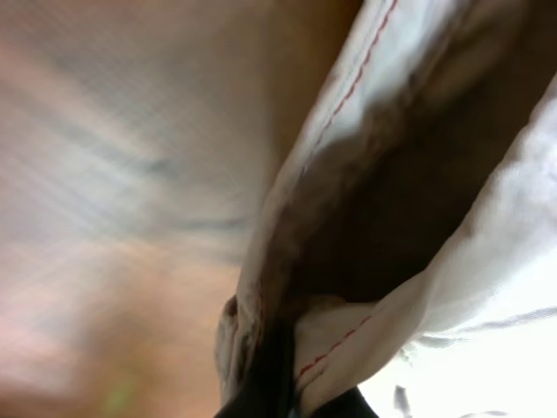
> I want to know how far the point at column 99, row 283 is from the camera.
(A) 173 millimetres
(B) 93 millimetres
(C) 27 millimetres
(D) 50 millimetres
A
> Nearer to camera: the point at column 147, row 120, or the point at column 123, row 362?
(A) the point at column 123, row 362
(B) the point at column 147, row 120
B
> Could you tell me how far apart the point at column 123, row 362 and the point at column 392, row 192 really are?
(A) 164 millimetres
(B) 29 millimetres
(C) 92 millimetres
(D) 51 millimetres
A
> Which one is more in the foreground, the point at column 143, row 59 or the point at column 403, row 251?
(A) the point at column 403, row 251
(B) the point at column 143, row 59
B
> Judge whether the point at column 33, row 217 lies more than 250 millimetres away from the camera.
(A) Yes
(B) No
B
